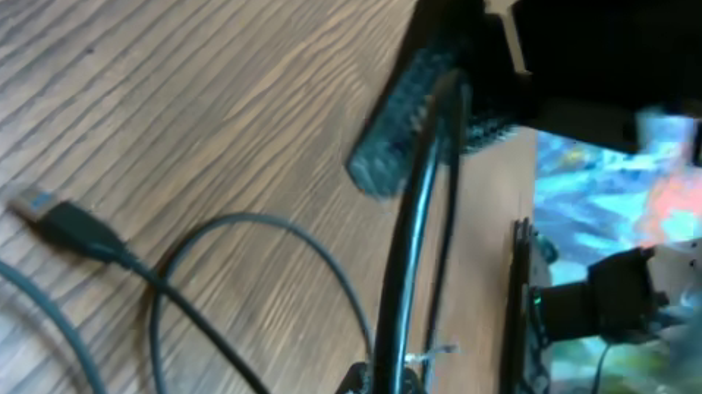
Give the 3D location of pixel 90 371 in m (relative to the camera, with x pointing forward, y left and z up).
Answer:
(0.190, 0.101, -0.068)

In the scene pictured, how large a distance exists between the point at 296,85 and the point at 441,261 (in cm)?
20.8

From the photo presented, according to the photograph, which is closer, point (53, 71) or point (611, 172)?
point (53, 71)

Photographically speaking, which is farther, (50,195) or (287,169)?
(287,169)

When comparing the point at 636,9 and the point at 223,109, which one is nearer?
the point at 636,9

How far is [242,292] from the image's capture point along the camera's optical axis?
260 mm

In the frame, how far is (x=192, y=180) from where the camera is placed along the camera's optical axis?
10.18 inches

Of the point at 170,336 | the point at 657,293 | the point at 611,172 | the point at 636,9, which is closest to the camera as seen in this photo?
the point at 636,9

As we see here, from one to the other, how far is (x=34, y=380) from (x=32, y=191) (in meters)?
0.07

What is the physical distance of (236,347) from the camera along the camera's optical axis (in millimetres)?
247

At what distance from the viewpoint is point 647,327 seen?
1.353ft

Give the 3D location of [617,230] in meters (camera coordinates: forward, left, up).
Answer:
(1.089, -0.641, -0.080)

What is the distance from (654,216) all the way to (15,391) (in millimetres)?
1189

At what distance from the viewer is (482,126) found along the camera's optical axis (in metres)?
0.18

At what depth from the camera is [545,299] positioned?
1.665ft

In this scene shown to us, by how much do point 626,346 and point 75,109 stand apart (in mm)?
501

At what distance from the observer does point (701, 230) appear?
3.321 feet

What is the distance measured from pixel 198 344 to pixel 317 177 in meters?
0.15

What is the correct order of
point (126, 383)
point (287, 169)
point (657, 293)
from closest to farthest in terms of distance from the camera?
1. point (126, 383)
2. point (287, 169)
3. point (657, 293)

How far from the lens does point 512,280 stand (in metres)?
0.56

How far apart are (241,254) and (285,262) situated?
0.106 ft

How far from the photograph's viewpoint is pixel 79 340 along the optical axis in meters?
0.19

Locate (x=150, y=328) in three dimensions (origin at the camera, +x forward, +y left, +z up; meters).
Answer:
(0.215, 0.089, -0.059)
